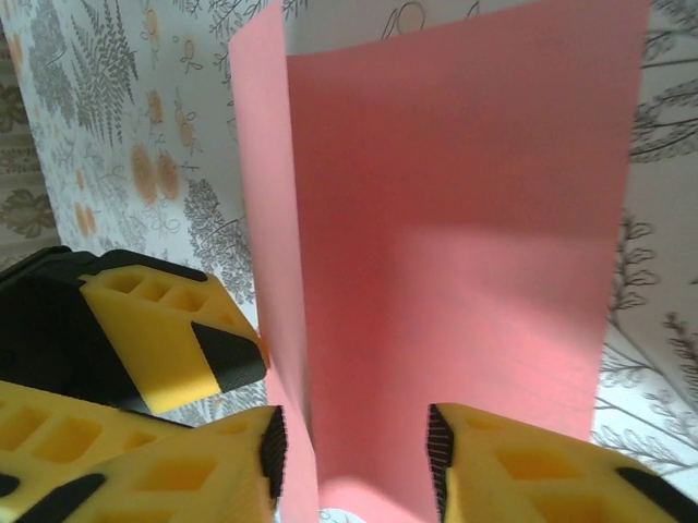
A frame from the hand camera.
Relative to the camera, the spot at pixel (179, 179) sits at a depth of 245 millimeters.
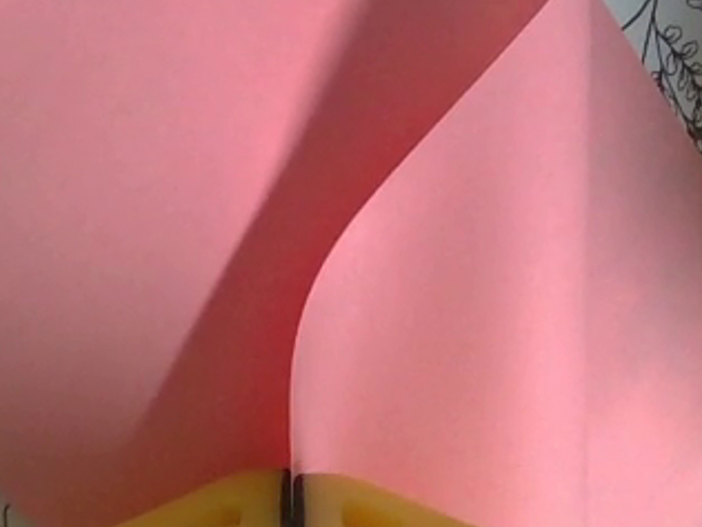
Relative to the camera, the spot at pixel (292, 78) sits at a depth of 98 millimeters.
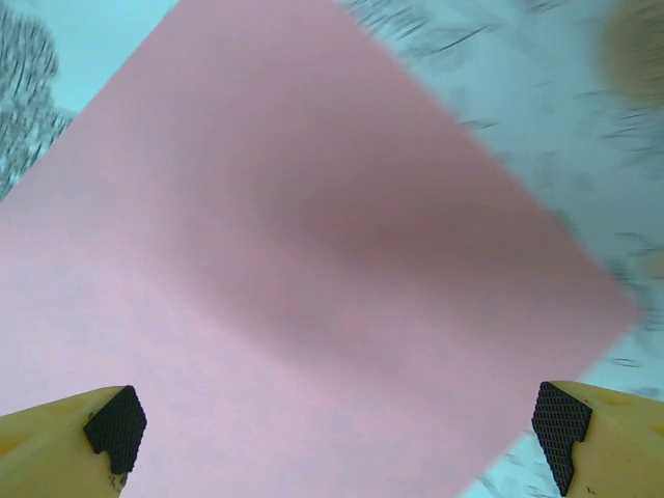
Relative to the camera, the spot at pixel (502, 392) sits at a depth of 152 millimeters.
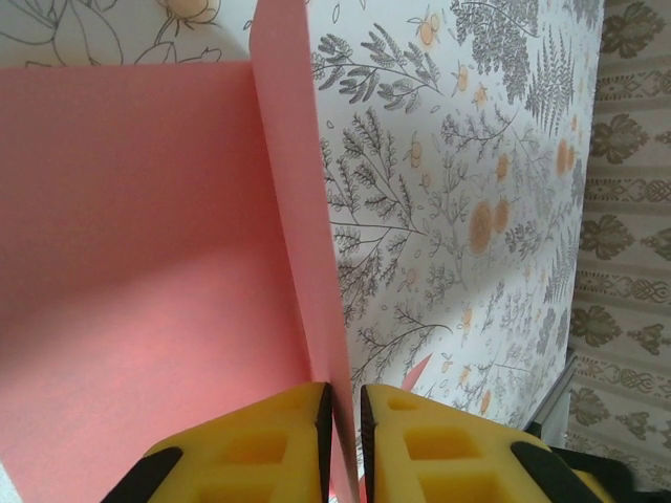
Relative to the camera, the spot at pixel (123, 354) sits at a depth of 112 millimeters.
